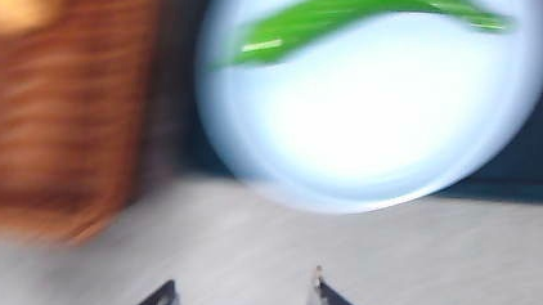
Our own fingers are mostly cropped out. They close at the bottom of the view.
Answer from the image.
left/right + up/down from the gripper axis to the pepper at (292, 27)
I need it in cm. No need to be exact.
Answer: Shift 3 cm to the right and 3 cm up.
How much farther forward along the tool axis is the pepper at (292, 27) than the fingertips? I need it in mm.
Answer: Roughly 266 mm.
